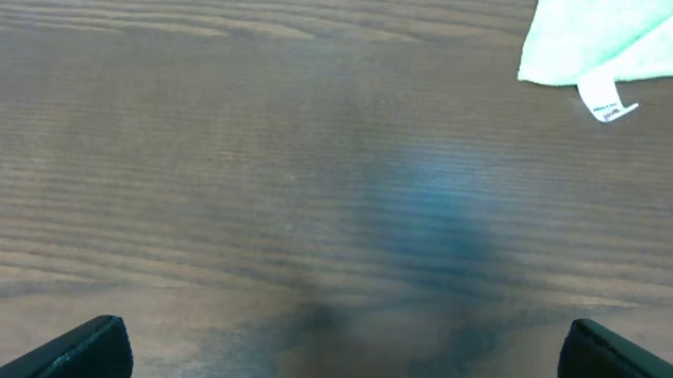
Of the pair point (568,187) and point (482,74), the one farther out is point (482,74).
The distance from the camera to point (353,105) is 12 inches.
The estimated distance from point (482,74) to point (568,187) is 4 inches.
